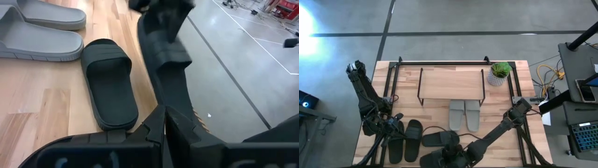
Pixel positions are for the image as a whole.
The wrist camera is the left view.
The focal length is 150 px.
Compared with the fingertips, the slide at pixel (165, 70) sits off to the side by 1.7 cm to the right.
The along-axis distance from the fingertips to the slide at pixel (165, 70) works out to 16.8 cm.
